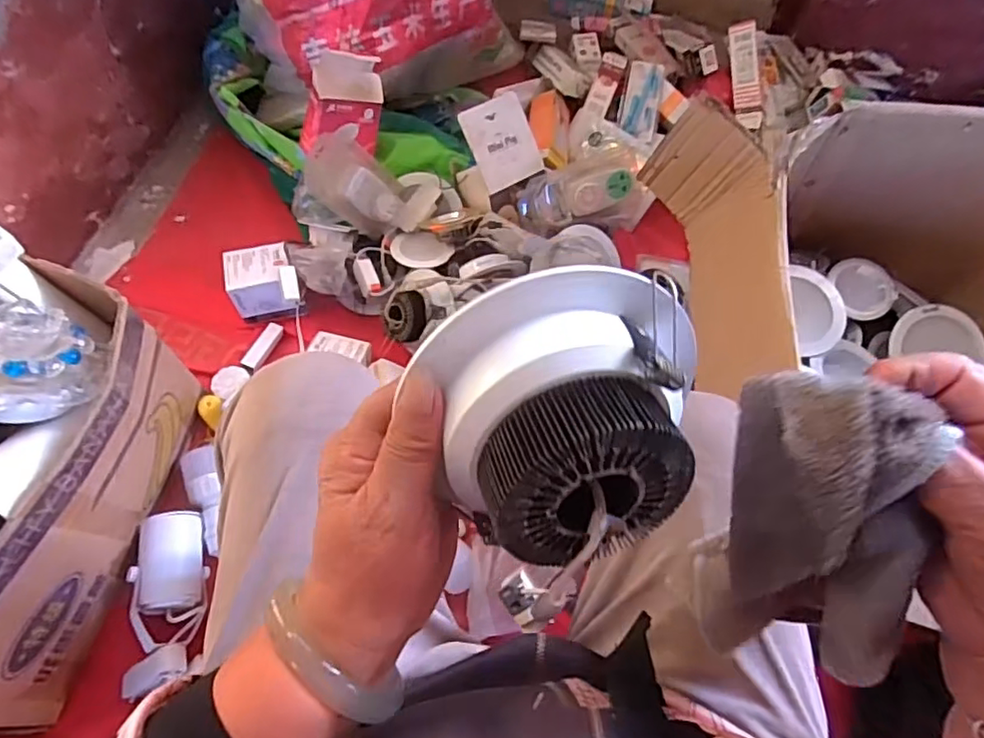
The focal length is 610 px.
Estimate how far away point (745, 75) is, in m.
1.117
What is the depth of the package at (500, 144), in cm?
92.6
